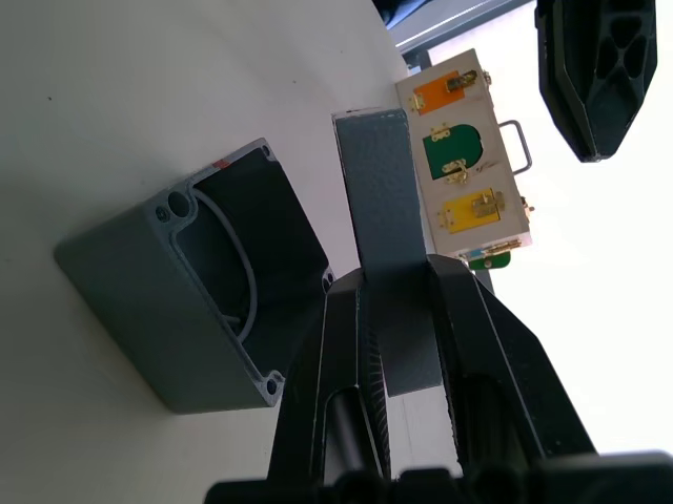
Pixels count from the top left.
Q: Jaw opening for the box at pixel (201,306)?
(1) 174 mm (2) 83 mm
A: 2
